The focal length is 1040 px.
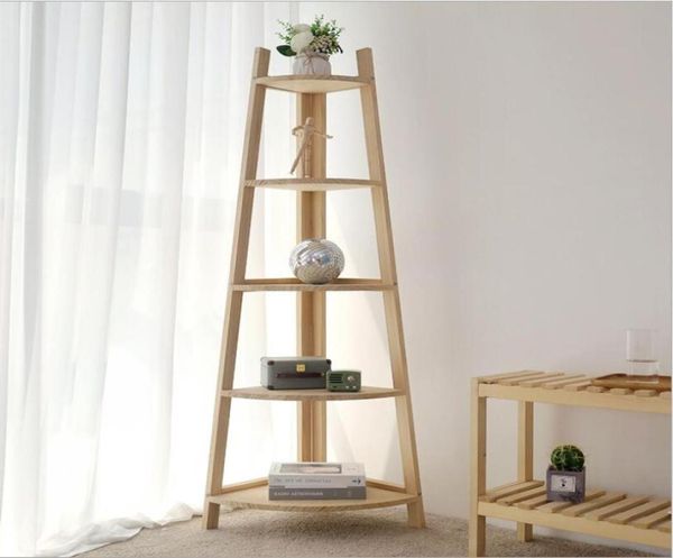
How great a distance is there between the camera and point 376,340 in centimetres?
355

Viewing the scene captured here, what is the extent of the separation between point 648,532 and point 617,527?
0.08 m

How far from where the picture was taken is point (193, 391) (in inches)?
131

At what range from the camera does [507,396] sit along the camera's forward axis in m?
2.71

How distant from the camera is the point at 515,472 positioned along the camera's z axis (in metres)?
3.19

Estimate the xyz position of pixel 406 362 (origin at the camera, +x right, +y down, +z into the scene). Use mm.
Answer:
(220, 261, 3266)

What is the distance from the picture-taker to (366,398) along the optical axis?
9.95 ft

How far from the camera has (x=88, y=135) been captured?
294 centimetres

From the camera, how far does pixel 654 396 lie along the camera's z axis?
2449mm

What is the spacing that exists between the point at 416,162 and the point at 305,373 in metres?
0.81

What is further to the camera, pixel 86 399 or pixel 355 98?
pixel 355 98

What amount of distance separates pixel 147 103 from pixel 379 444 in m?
1.36

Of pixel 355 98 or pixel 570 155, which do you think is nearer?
pixel 570 155

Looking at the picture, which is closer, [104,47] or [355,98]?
[104,47]

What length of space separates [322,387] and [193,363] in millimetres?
470

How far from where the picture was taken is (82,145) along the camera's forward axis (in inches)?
116

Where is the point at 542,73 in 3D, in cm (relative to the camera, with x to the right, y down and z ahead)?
(62, -62, 313)

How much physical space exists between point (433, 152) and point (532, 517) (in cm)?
126

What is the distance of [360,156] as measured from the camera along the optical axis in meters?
3.59

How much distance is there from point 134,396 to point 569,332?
1.32 meters

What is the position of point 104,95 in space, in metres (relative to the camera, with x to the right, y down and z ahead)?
(-0.67, -0.53, 3.01)
